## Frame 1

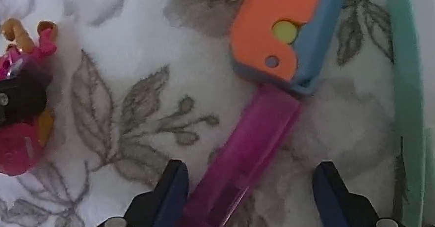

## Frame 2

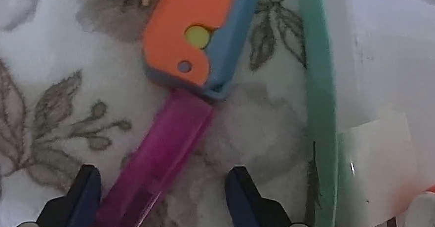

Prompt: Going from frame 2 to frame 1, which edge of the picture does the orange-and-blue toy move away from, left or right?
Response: left

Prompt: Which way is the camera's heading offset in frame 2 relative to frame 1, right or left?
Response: right

